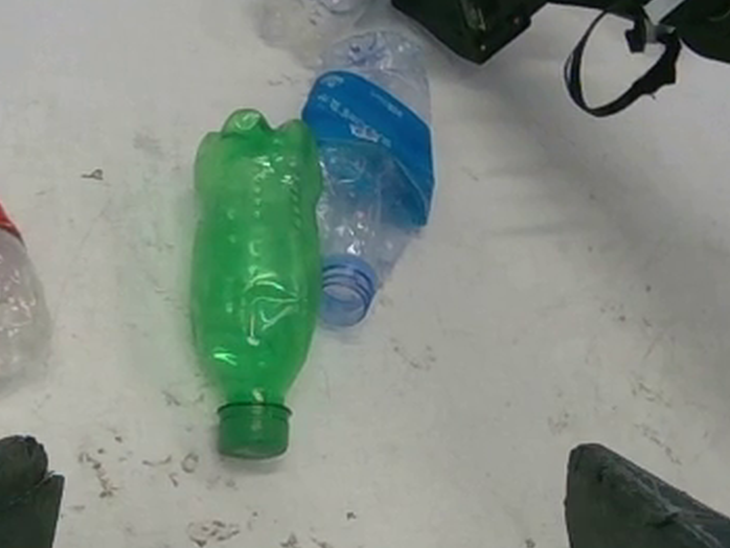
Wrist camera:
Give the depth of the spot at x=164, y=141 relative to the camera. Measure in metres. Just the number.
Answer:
0.487
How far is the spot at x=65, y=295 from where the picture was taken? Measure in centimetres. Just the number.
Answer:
40.8
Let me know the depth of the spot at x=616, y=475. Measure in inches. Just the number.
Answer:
4.8
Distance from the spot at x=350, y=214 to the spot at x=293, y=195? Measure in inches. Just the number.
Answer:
2.0
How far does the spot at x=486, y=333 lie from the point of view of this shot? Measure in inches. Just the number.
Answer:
19.8
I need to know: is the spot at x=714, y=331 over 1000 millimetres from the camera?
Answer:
Nope.
